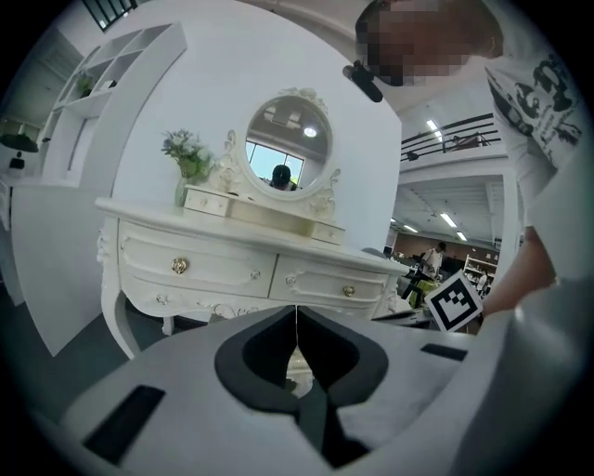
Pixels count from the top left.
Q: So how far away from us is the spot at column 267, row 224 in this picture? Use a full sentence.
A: The distance between the camera and the spot at column 267, row 224 comes out to 60.7 cm.
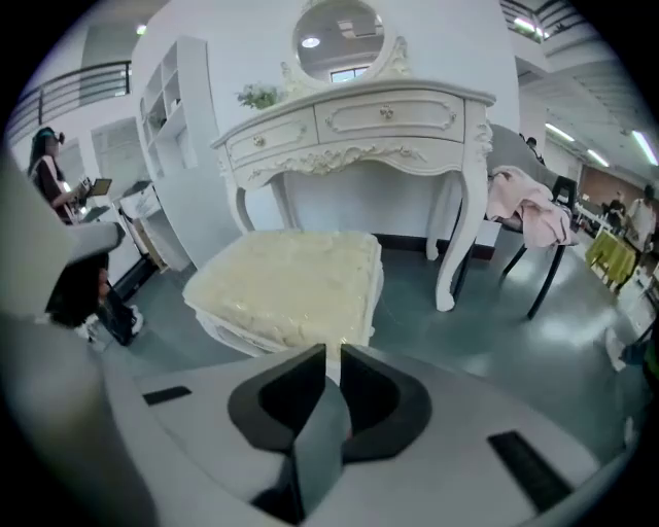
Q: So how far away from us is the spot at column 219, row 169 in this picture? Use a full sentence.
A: The distance between the camera and the spot at column 219, row 169 comes out to 53.3 cm.
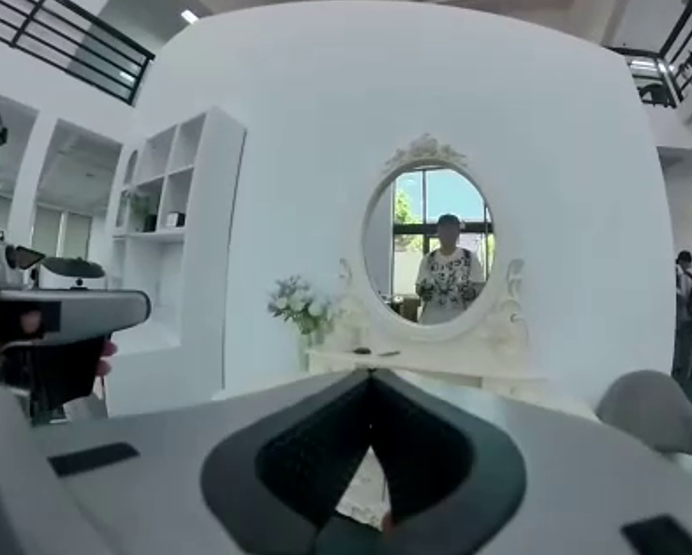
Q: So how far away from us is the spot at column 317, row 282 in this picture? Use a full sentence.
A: The distance between the camera and the spot at column 317, row 282 comes out to 105.0 cm.
